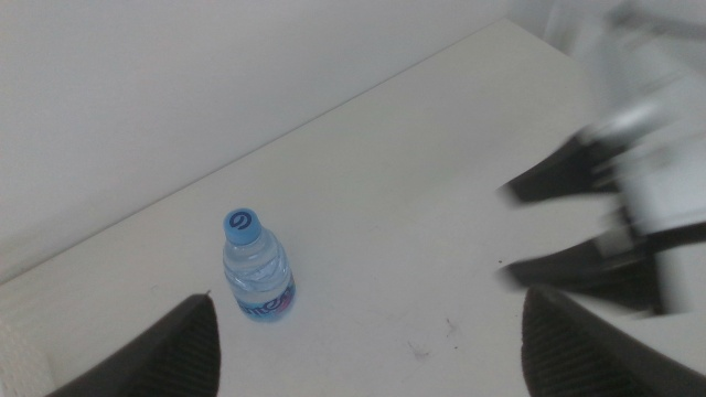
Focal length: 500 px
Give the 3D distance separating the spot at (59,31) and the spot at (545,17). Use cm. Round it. Approximately 82 cm.
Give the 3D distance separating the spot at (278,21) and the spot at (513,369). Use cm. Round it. Approximately 47 cm.
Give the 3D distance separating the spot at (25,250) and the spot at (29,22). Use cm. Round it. Approximately 29 cm.
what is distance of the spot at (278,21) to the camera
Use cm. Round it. Approximately 59 cm.
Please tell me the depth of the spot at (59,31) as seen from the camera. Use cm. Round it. Close to 46 cm.
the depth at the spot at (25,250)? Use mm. It's about 598 mm away.
